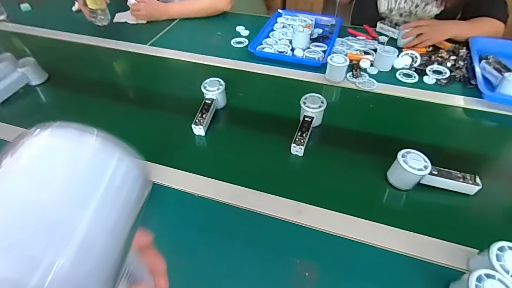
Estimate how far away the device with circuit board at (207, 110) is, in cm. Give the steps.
Endpoints: (216, 77), (202, 136)
Actual size ≈ 14.9 cm
Size in pixels = √((216 − 202)² + (136 − 77)²) = 61 px
Focal length ≈ 280 px
Depth = focal length × actual size / size in pixels = 280 × 14.9 / 61 = 68.4 cm
